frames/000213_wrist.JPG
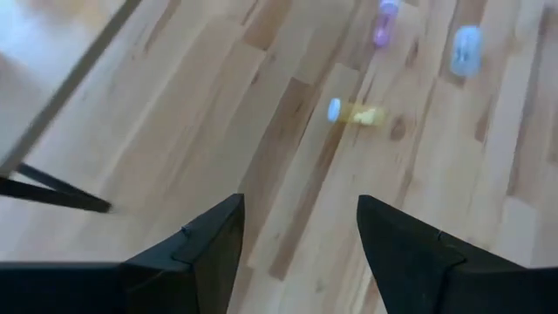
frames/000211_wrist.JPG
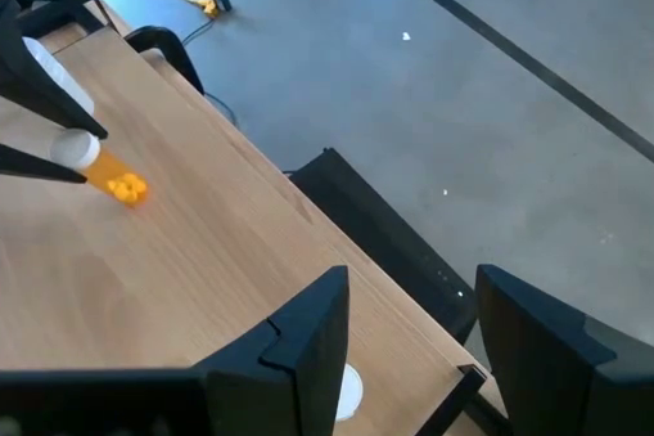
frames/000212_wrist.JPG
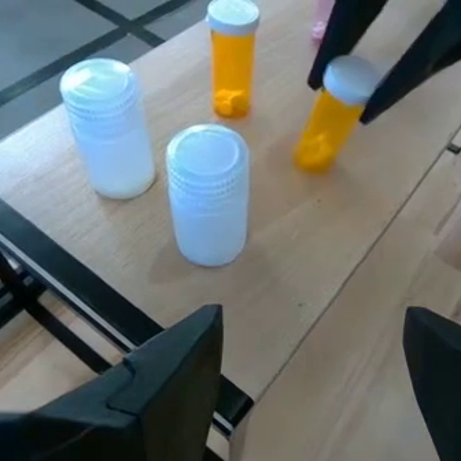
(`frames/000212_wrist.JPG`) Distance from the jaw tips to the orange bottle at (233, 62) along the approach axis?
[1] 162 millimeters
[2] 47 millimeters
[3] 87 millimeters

[1]

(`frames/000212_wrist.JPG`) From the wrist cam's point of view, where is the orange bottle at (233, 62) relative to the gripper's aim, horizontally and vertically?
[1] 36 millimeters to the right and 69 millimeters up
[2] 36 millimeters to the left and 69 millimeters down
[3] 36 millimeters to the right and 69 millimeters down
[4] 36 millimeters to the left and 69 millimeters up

[4]

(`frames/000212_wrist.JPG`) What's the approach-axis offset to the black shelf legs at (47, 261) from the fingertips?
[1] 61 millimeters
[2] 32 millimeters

[1]

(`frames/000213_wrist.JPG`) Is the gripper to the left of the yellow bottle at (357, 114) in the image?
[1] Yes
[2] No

[1]

